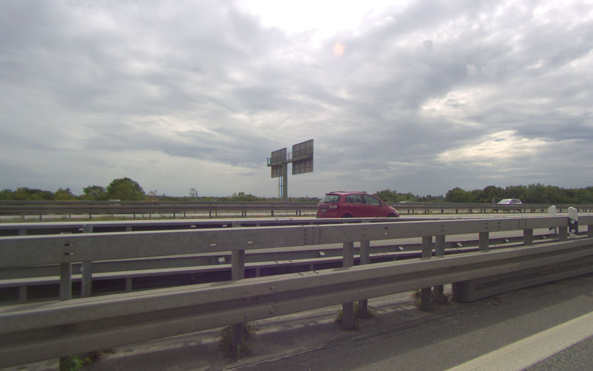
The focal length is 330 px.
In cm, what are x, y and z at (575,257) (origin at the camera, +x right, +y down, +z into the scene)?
(530, 131, 614)

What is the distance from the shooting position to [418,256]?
4.11 metres

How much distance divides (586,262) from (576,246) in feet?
2.55

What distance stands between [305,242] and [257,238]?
0.51 meters

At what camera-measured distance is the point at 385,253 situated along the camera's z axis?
4.39 metres

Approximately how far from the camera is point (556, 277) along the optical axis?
5.91 metres

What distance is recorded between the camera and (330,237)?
3.35 metres

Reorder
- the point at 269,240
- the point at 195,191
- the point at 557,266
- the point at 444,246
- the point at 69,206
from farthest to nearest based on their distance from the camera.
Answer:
1. the point at 195,191
2. the point at 69,206
3. the point at 557,266
4. the point at 444,246
5. the point at 269,240

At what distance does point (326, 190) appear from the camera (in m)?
13.8

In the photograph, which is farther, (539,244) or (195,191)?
(195,191)

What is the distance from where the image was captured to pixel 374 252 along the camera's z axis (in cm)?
434

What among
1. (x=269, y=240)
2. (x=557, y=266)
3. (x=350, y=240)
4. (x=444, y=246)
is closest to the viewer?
(x=269, y=240)

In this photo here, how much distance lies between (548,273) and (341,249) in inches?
174

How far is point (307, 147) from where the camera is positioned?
147 feet

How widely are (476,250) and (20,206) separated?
18.4 meters

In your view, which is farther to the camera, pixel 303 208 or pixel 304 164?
pixel 304 164

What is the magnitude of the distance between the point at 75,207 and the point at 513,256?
17.8 meters

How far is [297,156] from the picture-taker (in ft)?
149

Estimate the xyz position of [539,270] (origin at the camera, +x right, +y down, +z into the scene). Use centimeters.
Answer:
(433, 146, 577)

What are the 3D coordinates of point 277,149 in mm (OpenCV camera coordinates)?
(-3141, -5740, 53487)

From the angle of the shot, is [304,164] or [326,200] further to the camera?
[304,164]

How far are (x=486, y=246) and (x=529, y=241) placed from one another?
1167 mm

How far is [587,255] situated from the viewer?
643 cm
